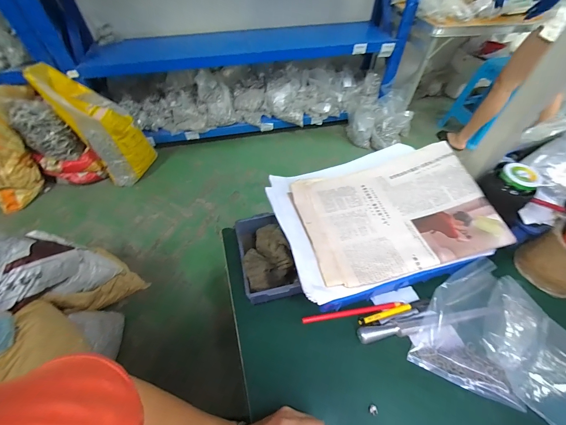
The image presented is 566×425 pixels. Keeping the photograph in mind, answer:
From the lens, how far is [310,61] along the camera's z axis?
1783 millimetres

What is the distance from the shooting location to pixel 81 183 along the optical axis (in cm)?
179.4

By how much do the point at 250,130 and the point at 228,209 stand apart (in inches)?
26.99

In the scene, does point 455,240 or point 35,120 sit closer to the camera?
point 455,240

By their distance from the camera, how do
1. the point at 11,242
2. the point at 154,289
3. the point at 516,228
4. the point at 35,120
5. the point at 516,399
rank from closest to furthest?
1. the point at 516,399
2. the point at 516,228
3. the point at 11,242
4. the point at 154,289
5. the point at 35,120

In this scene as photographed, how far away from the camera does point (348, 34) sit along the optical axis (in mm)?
1894

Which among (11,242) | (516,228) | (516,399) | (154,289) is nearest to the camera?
(516,399)

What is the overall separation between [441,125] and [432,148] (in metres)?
1.91

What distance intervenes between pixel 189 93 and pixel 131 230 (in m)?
0.94

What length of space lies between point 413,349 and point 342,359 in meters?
0.11

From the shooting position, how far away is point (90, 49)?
139.3 cm

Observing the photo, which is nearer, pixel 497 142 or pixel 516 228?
pixel 497 142

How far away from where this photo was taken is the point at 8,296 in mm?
817

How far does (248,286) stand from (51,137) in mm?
1839

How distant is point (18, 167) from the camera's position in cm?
183.3

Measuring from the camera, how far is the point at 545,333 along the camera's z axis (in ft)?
1.25

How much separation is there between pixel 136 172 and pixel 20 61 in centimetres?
73.7

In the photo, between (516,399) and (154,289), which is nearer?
(516,399)

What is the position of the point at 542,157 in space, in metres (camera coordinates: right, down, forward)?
(0.469, -0.098, 0.461)

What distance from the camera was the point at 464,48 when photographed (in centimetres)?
201.0

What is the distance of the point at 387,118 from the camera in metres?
1.71

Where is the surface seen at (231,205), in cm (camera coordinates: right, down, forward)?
(-31.6, -4.6, 157.6)

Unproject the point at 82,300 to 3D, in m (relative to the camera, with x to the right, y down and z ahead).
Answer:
(-0.840, 0.368, 1.072)
